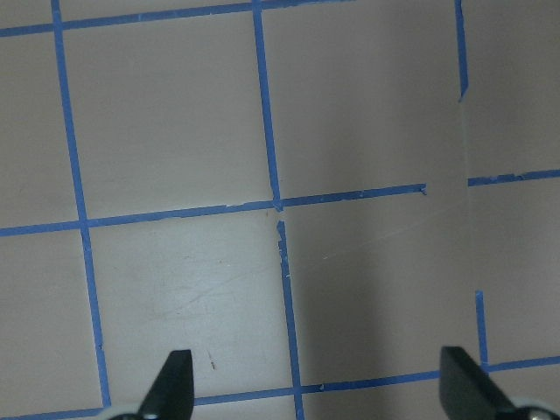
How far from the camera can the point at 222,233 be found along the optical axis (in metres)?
0.50

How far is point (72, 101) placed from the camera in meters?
0.49

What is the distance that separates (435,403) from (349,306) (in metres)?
0.17

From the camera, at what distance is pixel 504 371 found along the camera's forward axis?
1.694 feet

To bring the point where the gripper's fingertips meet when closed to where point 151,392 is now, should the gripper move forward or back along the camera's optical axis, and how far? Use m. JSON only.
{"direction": "back", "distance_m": 0.043}

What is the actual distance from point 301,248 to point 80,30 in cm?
37.3

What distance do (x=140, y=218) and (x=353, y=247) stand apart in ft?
0.87

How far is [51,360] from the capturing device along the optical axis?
0.51 metres

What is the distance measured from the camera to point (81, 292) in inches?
19.73

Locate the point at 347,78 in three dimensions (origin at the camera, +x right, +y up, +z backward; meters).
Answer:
(0.079, 0.161, -0.491)

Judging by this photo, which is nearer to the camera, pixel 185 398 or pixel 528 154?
pixel 185 398

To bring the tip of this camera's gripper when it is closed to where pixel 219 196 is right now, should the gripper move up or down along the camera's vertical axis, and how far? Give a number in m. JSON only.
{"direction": "up", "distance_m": 0.076}

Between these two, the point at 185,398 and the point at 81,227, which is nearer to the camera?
the point at 185,398

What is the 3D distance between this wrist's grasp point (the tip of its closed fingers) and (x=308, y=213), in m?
0.34

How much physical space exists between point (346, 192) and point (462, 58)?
0.704 feet

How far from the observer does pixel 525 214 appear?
505 millimetres

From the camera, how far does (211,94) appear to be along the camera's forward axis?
490mm

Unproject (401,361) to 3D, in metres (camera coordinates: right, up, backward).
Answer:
(0.150, -0.190, -0.513)

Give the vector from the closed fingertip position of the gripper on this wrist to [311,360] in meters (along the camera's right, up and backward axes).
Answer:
(0.024, -0.131, -0.351)

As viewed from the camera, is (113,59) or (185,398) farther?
(113,59)

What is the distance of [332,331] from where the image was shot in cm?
51.0

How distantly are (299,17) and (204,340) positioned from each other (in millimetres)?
412

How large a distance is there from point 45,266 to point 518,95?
2.026 ft

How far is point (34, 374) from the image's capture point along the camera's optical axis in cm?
50.6

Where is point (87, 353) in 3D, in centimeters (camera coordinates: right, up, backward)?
(-24.3, -17.8, -50.6)
